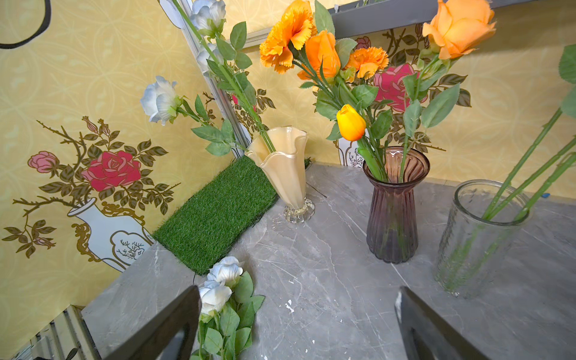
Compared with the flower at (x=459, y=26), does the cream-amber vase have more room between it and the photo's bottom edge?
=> no
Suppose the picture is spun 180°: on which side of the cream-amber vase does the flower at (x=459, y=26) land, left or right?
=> left
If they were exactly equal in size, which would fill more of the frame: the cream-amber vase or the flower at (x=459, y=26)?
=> the flower
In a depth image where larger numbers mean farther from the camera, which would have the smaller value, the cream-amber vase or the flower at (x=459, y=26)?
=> the flower
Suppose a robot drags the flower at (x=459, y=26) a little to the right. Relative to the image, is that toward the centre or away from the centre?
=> away from the centre
